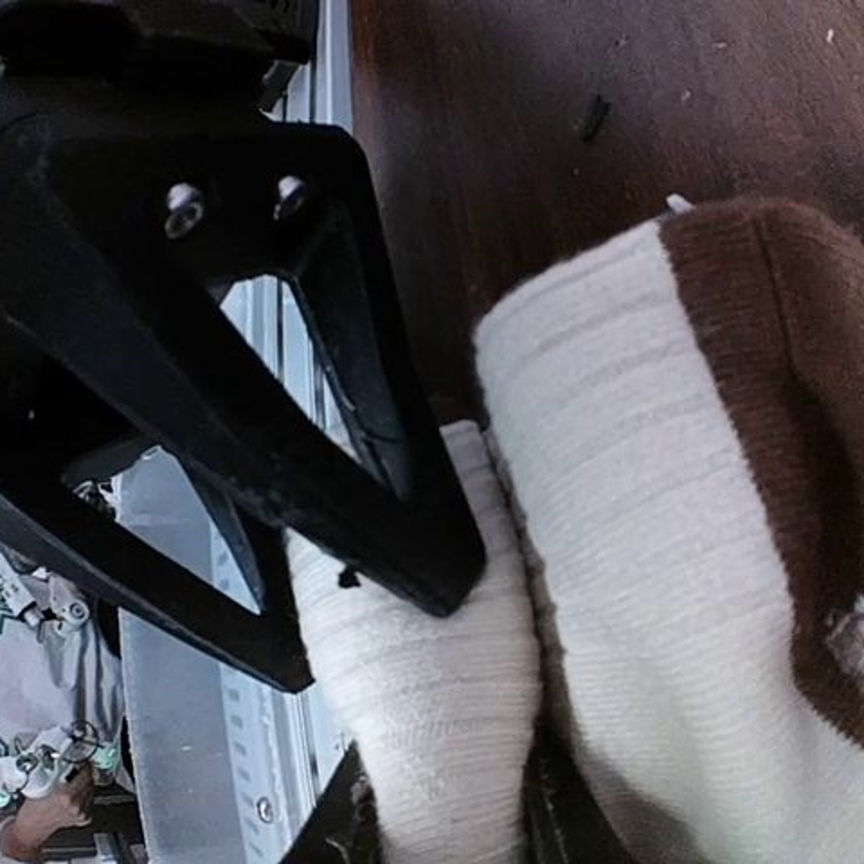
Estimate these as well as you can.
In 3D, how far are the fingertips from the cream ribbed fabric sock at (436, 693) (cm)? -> 2.6
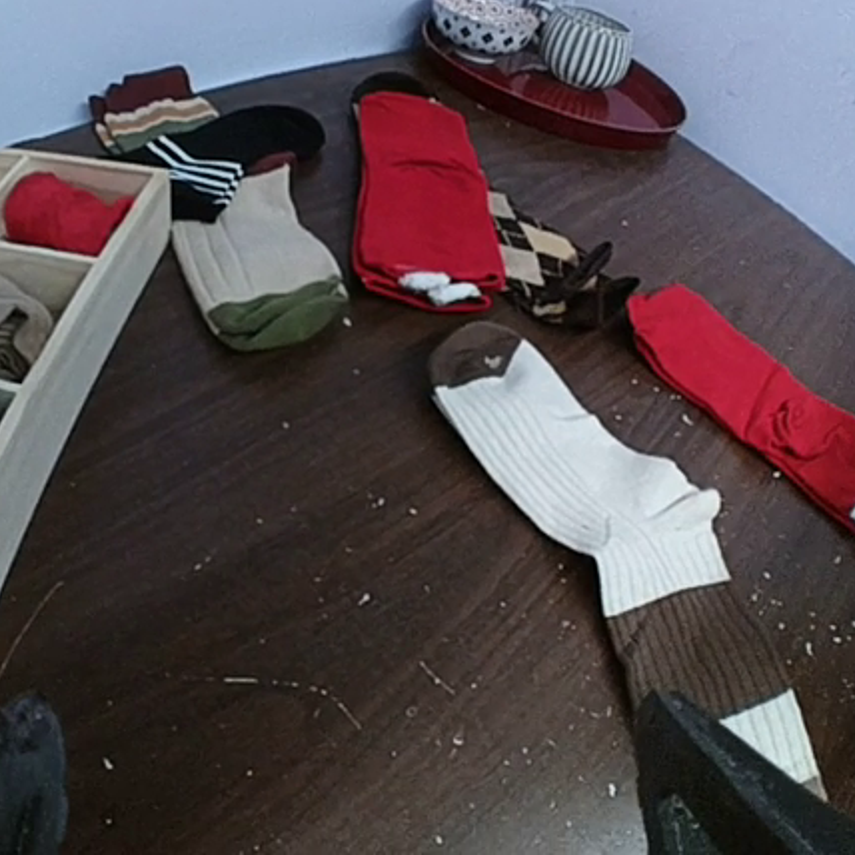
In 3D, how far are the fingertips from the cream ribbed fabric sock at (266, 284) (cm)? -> 28.2
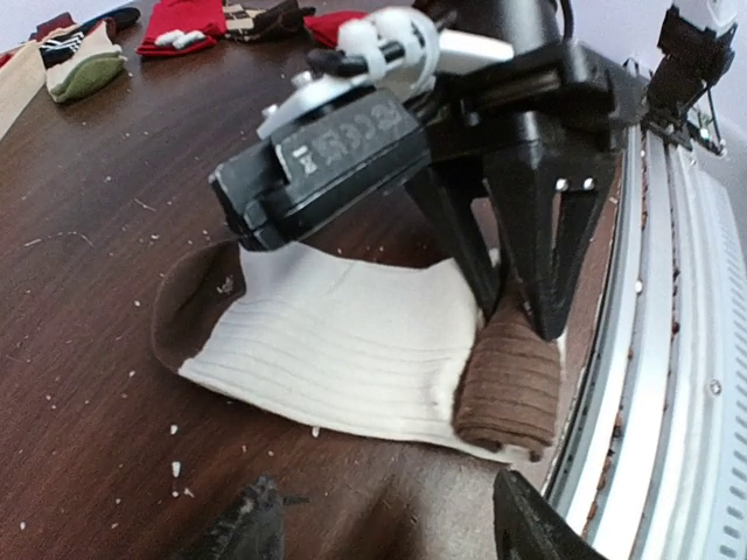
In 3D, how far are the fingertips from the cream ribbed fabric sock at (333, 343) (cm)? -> 7.1
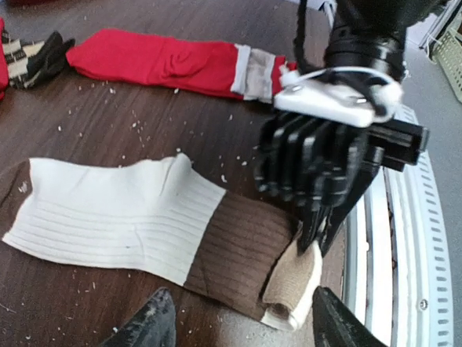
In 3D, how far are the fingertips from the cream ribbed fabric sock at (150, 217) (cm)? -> 11.4
